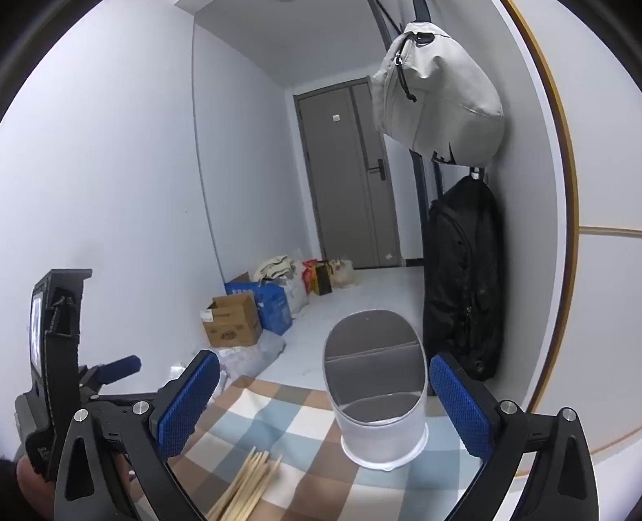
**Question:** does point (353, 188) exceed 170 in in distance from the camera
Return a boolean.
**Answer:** False

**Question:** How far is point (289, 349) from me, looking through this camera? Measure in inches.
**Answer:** It's roughly 51.5 in from the lens.

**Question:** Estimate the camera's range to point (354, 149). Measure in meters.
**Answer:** The depth is 2.340 m.

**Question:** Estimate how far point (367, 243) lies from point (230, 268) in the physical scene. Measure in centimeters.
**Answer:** Just about 149.8 cm.

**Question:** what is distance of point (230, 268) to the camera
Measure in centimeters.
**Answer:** Its depth is about 150.8 cm.

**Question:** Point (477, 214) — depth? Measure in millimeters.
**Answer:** The depth is 373 mm.

